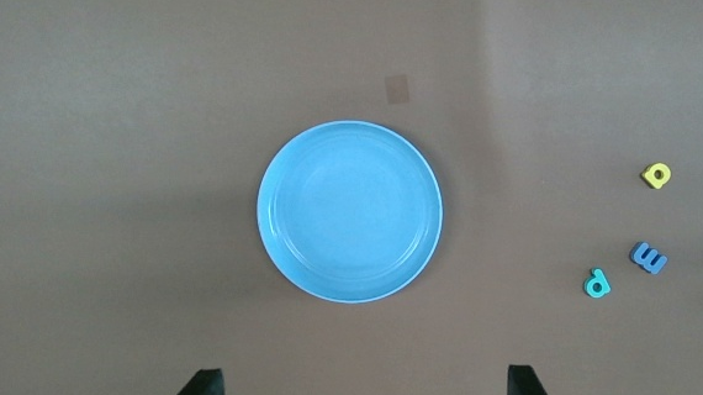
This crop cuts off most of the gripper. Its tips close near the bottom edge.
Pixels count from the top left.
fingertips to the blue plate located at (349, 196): Left by 4 cm / up by 3 cm / forward by 37 cm
